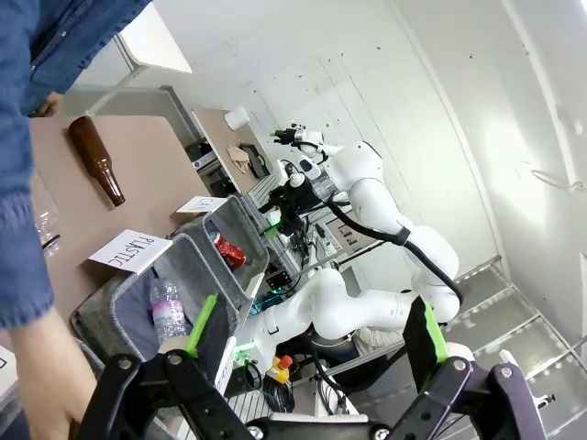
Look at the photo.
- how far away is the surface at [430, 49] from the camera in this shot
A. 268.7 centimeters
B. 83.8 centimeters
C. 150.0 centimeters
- A
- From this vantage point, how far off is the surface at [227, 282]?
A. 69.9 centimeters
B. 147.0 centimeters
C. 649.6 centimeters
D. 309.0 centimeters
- A
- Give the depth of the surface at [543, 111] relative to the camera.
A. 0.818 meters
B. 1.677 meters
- B
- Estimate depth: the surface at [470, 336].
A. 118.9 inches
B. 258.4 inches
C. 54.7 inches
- A
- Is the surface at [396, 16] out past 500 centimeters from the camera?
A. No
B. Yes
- A
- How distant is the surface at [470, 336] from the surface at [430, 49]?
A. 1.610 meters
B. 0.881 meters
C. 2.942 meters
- C
